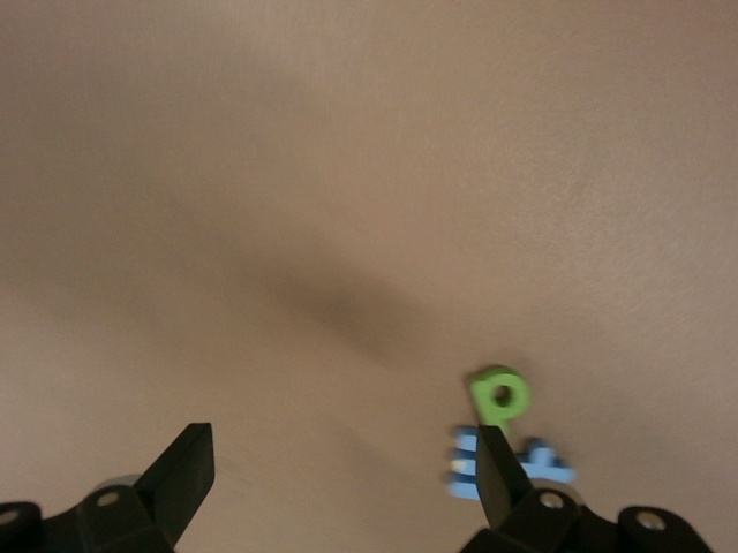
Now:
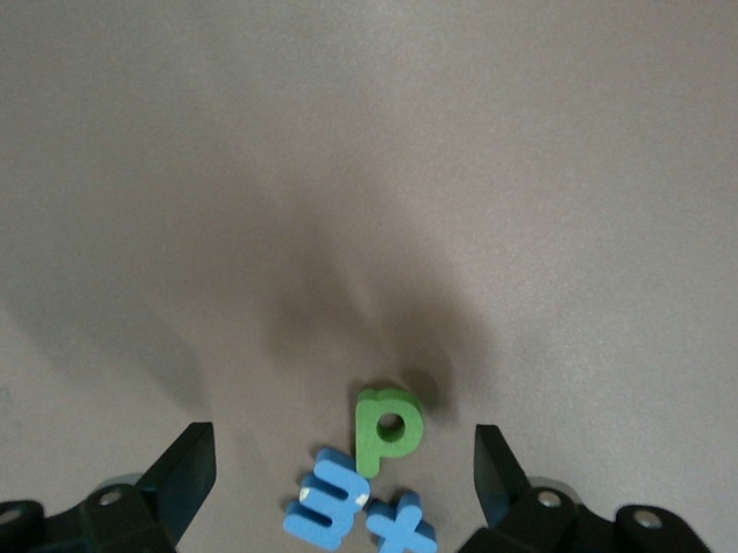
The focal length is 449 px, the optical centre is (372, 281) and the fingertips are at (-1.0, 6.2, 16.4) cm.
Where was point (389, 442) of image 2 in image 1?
[505, 407]
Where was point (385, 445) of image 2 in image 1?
[503, 410]
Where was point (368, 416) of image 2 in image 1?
[482, 393]
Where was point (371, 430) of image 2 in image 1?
[488, 402]
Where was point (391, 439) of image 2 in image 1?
[505, 404]
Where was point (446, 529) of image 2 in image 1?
[577, 457]
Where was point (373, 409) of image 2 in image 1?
[483, 387]
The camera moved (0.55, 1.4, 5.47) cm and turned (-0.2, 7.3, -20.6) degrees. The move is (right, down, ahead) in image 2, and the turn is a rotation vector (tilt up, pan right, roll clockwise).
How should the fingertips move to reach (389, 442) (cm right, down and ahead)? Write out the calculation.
Match in image 1: (505, 407)
Lens distortion: small
Corrected for the turn = (505, 407) rotated by (0.2, -7.3, 20.6) degrees = (395, 430)
Shift in y = 430 - 442 = -12 px
Pixels from centre = 430 - 281 = 149 px
Depth = (focal length * move down - pixels from centre * move ahead) / shift = (449 * 1.4 - 149 * 5.47) / (-12) = (628.6 - 815.03) / (-12) = -186.43 / (-12) = 15.5 cm
Right of the camera = (x - centre x) * depth / focal length = (389 - 372) * 15.5 / 449 = 0.6 cm
Down from the camera = (y - centre y) * depth / focal length = (442 - 281) * 15.5 / 449 = 5.6 cm
Offset = (right, down, depth) - fingertips = (0.6, 5.6, 15.5) - (-1.0, 6.2, 16.4) = (1.6, -0.6, -0.9) cm
Is that point where the fingertips would close? yes
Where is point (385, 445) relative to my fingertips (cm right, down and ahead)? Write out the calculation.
Match in image 1: (503, 410)
Lens distortion: small
Corrected for the turn = (503, 410) rotated by (0.2, -7.3, 20.6) degrees = (392, 433)
Shift in y = 433 - 445 = -12 px
Pixels from centre = 433 - 281 = 152 px
Depth = (focal length * move down - pixels from centre * move ahead) / shift = (449 * 1.4 - 152 * 5.47) / (-12) = (628.6 - 831.44) / (-12) = -202.84 / (-12) = 16.9 cm
Right of the camera = (x - centre x) * depth / focal length = (385 - 372) * 16.9 / 449 = 0.5 cm
Down from the camera = (y - centre y) * depth / focal length = (445 - 281) * 16.9 / 449 = 6.2 cm
Offset = (right, down, depth) - fingertips = (0.5, 6.2, 16.9) - (-1.0, 6.2, 16.4) = (1.5, 0.0, 0.5) cm
Is that point where the fingertips would close? yes
